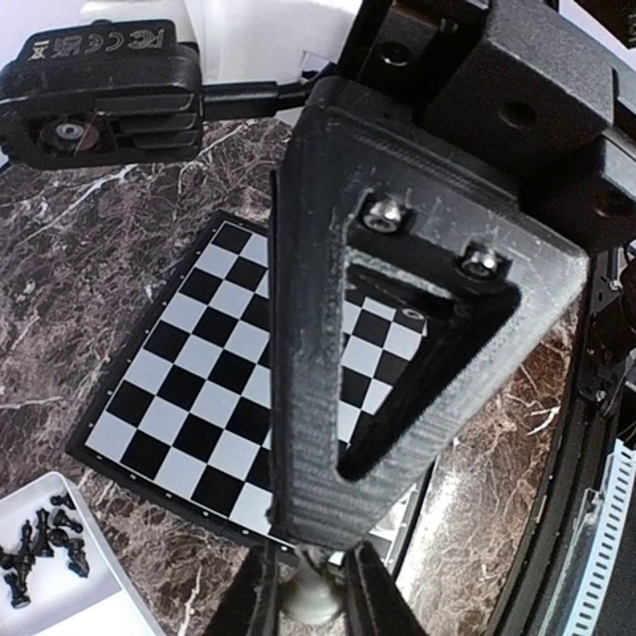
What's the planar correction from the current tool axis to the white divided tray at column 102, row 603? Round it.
16 cm to the left; 23 cm down.

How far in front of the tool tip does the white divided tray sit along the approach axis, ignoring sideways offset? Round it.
10 cm.

